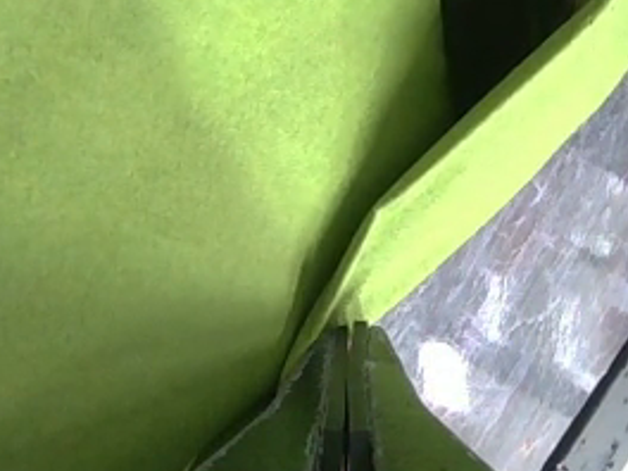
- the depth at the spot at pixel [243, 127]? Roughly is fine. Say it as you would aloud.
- Four inches
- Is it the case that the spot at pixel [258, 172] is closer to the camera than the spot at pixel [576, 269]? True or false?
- True
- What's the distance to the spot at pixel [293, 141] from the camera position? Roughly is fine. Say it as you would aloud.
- Five inches
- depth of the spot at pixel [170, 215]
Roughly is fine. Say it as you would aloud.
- Four inches
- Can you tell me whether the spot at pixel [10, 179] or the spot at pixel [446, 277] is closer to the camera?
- The spot at pixel [10, 179]
